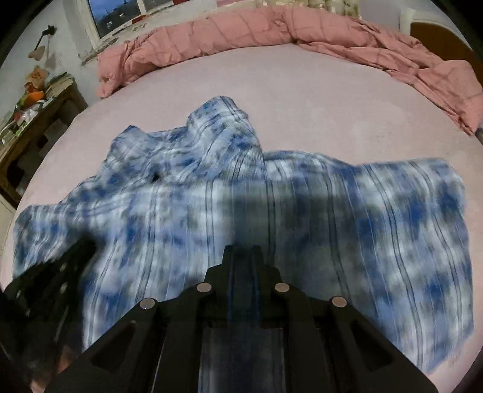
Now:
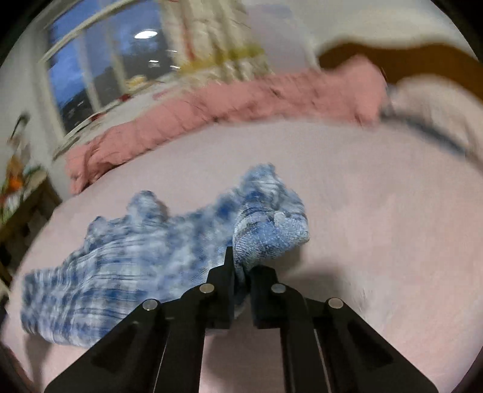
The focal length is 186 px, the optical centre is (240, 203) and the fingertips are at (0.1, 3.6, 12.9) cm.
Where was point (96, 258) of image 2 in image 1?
[127, 219]
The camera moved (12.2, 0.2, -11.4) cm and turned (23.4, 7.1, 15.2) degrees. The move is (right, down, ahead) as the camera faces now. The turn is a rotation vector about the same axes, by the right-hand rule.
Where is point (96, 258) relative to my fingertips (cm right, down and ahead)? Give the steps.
Same point in image 1: (127, 219)
Lens distortion: too large to triangulate
Depth ≈ 19.5 cm
Right of the camera ≈ -20.4 cm
Down from the camera ≈ 7.8 cm
Offset = (right, down, depth) − fingertips = (-20.4, 7.8, 19.5) − (0.1, 3.6, 12.9) = (-20.5, 4.2, 6.6) cm
Between the fingers? no
